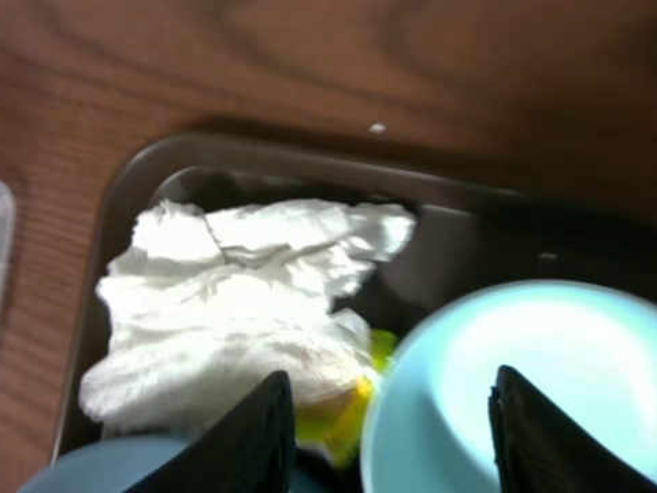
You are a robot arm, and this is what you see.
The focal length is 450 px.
To be in line with the light blue bowl seen at 617,360, the fingertips should slide 8 cm right.
The gripper's remaining advance to be level with the light blue bowl seen at 617,360 is 4 cm.
